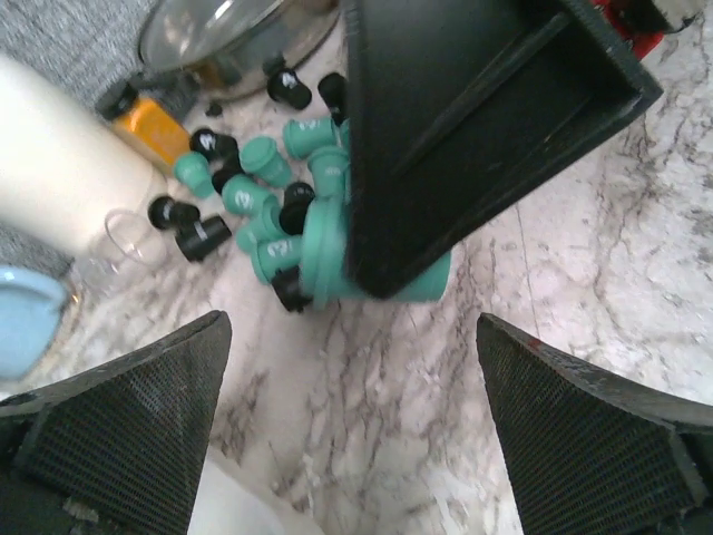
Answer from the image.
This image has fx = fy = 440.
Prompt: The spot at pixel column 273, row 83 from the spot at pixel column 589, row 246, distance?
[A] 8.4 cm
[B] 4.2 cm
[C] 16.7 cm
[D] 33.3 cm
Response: [D] 33.3 cm

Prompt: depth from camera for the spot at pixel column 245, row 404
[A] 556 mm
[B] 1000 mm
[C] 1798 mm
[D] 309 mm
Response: [D] 309 mm

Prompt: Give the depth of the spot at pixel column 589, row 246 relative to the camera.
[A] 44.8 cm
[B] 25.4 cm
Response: [B] 25.4 cm

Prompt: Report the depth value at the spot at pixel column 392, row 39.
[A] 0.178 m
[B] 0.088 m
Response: [B] 0.088 m

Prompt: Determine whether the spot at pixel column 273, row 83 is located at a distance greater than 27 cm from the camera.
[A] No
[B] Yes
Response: [B] Yes

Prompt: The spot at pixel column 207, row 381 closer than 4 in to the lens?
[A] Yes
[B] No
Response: [B] No

